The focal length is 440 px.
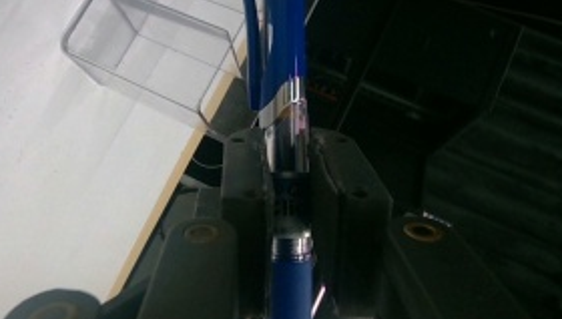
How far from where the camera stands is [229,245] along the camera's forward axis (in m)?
0.069

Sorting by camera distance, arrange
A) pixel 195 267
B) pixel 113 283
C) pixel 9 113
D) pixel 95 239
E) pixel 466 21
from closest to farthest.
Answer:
pixel 195 267 → pixel 9 113 → pixel 95 239 → pixel 113 283 → pixel 466 21

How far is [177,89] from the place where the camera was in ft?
0.690

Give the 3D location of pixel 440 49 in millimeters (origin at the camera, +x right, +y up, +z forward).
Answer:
(663, 464, 1861)

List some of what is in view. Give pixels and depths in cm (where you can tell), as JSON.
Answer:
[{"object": "clear box", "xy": [163, 29]}, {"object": "blue pen", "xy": [277, 51], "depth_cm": 8.8}]

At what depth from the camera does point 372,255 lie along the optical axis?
0.078 metres

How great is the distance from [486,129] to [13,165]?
274.5 cm

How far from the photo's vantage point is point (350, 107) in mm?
2200

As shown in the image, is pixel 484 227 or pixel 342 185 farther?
pixel 484 227

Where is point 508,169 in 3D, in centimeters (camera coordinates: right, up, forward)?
(129.5, -5.4, 260.0)

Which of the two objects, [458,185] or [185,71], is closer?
[185,71]

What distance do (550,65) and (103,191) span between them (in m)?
2.995

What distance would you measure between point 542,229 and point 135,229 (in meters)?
2.704

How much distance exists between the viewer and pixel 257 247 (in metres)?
0.078

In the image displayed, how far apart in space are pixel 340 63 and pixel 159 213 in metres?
1.744

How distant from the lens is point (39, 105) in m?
0.224

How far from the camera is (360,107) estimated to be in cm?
241.2

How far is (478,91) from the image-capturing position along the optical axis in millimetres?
1865
